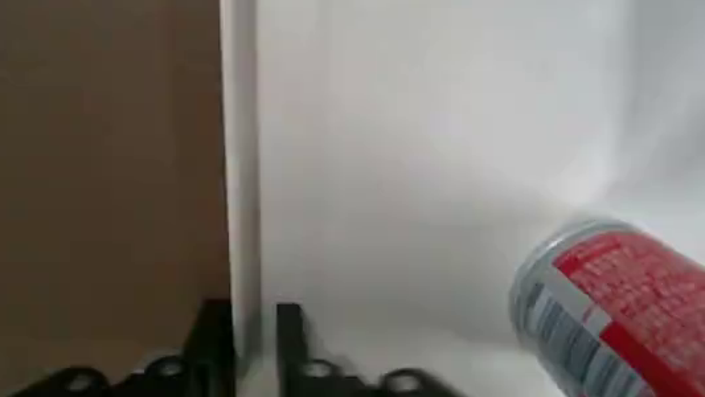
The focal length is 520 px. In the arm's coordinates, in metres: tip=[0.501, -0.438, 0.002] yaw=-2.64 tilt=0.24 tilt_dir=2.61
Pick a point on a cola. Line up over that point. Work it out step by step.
Cola: at (607, 340)
Spot straight below the gripper: (256, 329)
Error right in the picture ≈ 0.078 m
Error up in the picture ≈ 0.022 m (measured parallel to the ground, though from here the point appears below the landing spot)
Picture right, in the arm's axes = (cos(yaw), sin(yaw)) = (cos(-2.64), sin(-2.64)) = (-0.877, -0.481)
Picture up, in the arm's axes = (-sin(yaw), cos(yaw)) = (0.481, -0.877)
Move = error right × picture right + error up × picture up = 0.078 × (-0.877, -0.481) + 0.022 × (0.481, -0.877) = (-0.058, -0.057) m
Target = tip + move = (0.501, -0.438) + (-0.058, -0.057) = (0.443, -0.495) m
Length of the move = √((-0.058)² + (-0.057)²) = 0.081 m
Already lined up (within 0.02 m)? 0.081 ≥ 0.02, so no
